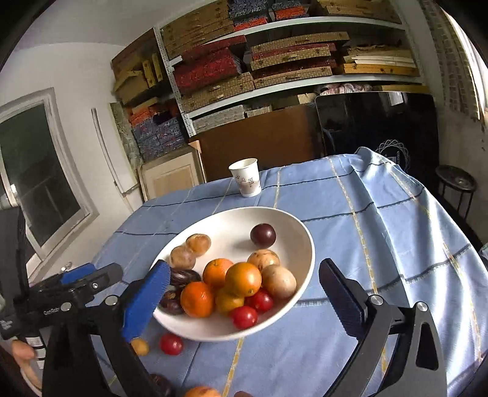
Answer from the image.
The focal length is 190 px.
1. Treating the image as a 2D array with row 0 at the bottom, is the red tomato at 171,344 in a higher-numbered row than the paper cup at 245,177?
No
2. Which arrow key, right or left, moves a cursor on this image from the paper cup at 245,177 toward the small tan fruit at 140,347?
Left
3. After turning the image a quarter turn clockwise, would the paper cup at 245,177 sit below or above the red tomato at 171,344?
Below
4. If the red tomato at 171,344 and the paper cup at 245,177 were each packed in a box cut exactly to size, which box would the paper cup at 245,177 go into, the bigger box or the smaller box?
The bigger box
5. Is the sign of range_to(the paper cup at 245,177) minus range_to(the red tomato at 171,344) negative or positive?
Positive
